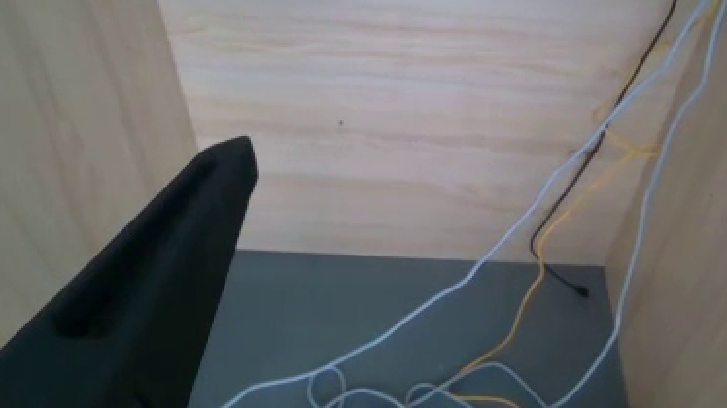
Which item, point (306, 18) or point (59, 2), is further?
point (306, 18)

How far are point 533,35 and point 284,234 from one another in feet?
1.93

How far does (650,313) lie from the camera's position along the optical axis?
3.131 feet

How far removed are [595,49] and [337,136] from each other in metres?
0.41

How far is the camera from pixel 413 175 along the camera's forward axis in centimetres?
107.3

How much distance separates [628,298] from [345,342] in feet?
1.59

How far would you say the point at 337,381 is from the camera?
3.574 ft

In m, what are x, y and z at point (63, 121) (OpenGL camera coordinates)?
(-0.294, 0.083, -0.702)

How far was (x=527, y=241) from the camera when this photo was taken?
1158 mm

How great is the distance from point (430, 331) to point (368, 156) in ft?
1.06

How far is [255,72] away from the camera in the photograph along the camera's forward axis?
95.7 cm

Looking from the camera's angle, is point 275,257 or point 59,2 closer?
point 59,2

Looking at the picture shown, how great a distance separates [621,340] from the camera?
1.08 m

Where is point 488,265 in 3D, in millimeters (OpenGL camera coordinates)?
(235, -116, -1195)

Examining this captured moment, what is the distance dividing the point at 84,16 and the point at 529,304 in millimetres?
813

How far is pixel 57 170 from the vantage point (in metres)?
0.70

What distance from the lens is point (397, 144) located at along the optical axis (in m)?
1.02

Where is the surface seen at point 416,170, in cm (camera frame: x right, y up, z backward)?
(9.0, 5.4, -106.1)

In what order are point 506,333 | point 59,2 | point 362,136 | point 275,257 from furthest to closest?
point 275,257 → point 506,333 → point 362,136 → point 59,2

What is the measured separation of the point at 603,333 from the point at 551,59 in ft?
1.68

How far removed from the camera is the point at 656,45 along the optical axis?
2.719 ft

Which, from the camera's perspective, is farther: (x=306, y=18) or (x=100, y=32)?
(x=306, y=18)

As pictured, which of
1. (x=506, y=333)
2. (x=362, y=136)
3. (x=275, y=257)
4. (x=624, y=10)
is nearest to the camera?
(x=624, y=10)
